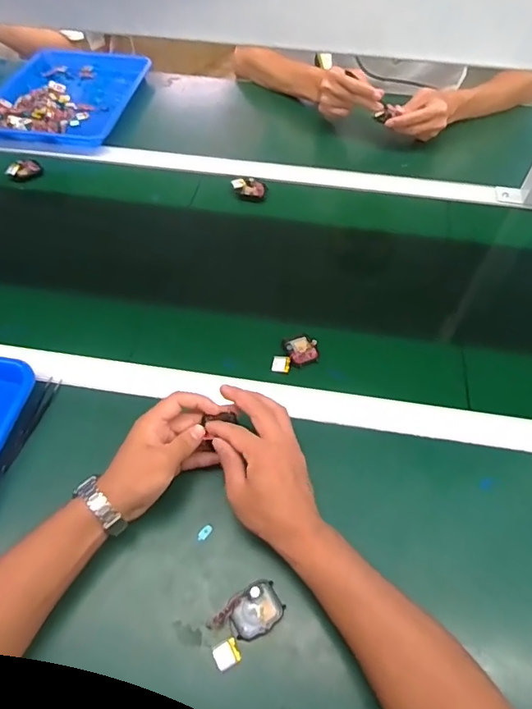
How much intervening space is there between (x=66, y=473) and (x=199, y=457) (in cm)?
18.6

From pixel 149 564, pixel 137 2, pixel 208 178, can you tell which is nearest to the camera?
pixel 137 2

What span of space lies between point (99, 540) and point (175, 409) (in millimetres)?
133

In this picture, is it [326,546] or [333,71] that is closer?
[326,546]

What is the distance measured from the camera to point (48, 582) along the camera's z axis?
0.399 meters

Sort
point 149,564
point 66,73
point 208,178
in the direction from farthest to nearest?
point 66,73
point 208,178
point 149,564

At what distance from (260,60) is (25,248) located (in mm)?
730

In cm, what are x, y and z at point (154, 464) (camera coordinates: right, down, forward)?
(-9.9, 9.9, 43.0)

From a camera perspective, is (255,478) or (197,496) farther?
(197,496)

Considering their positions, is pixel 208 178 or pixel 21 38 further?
pixel 21 38

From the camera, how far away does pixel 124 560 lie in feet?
1.474

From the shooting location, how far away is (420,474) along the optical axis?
0.510 meters

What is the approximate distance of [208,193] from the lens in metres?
0.769

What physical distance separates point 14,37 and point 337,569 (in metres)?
1.200

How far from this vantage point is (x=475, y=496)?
50.2 centimetres

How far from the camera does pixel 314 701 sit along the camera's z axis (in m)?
0.395

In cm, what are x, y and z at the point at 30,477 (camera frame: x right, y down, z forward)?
(-25.7, 13.4, 52.5)

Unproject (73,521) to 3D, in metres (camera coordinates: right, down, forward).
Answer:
(-0.166, 0.144, 0.414)

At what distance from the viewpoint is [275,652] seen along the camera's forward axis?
0.415 m

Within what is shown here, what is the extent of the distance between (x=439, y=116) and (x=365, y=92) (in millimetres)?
129

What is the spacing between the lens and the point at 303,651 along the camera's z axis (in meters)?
0.414

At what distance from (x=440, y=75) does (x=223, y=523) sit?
1.040 metres

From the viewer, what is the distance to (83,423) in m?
0.578
